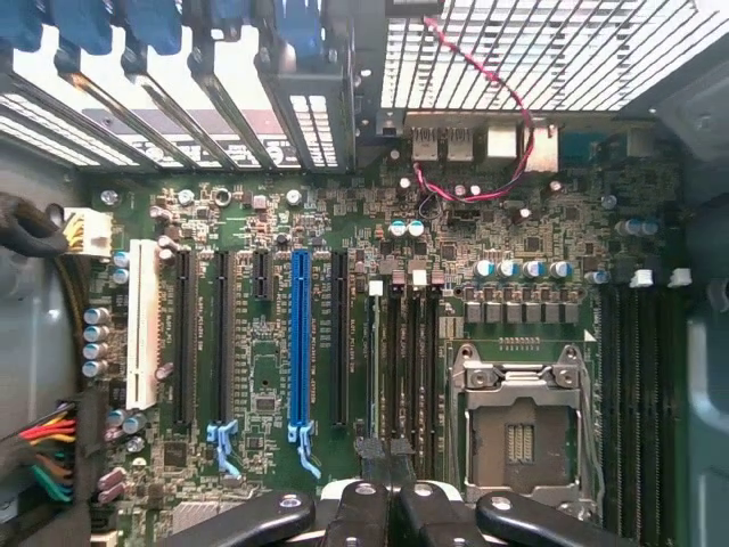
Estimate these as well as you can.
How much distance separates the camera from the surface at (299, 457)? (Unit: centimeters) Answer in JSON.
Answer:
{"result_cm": 23.7}
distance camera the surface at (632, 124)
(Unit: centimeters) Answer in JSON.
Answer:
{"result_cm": 21.9}
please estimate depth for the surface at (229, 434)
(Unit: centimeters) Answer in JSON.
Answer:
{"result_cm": 23.1}
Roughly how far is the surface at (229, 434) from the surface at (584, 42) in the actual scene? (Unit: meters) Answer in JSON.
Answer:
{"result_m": 0.230}
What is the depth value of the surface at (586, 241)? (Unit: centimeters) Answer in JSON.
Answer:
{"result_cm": 24.3}
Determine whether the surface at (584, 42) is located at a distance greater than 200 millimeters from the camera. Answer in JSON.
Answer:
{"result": false}
